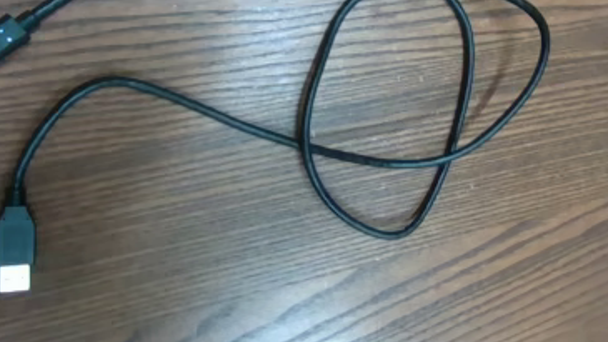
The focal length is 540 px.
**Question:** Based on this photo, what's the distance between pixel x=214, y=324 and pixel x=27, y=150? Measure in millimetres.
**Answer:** 121 millimetres

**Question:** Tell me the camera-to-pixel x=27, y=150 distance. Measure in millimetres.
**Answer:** 256 millimetres

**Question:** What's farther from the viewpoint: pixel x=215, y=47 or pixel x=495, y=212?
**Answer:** Pixel x=495, y=212

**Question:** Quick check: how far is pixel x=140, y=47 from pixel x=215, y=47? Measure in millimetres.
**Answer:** 33 millimetres

